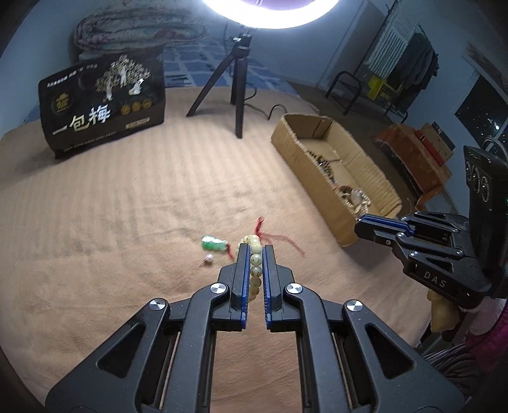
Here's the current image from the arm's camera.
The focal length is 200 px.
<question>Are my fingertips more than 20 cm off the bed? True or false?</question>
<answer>False</answer>
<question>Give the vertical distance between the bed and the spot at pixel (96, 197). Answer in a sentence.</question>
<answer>The spot at pixel (96, 197) is 0.0 cm above the bed.</answer>
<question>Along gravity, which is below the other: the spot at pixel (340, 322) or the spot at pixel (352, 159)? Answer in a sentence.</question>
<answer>The one that's lower is the spot at pixel (352, 159).</answer>
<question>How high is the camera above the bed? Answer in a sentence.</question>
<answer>The lens's height over the bed is 22.4 cm.</answer>
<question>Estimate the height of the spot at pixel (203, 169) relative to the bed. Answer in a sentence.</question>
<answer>The spot at pixel (203, 169) is 0.0 cm above the bed.</answer>
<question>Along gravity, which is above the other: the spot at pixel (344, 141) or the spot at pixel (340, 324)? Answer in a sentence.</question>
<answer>The one that's higher is the spot at pixel (340, 324).</answer>
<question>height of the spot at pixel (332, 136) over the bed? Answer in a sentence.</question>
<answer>Relative to the bed, the height of the spot at pixel (332, 136) is 3.5 cm.</answer>
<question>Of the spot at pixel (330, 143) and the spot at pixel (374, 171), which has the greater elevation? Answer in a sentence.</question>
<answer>The one that's higher is the spot at pixel (374, 171).</answer>
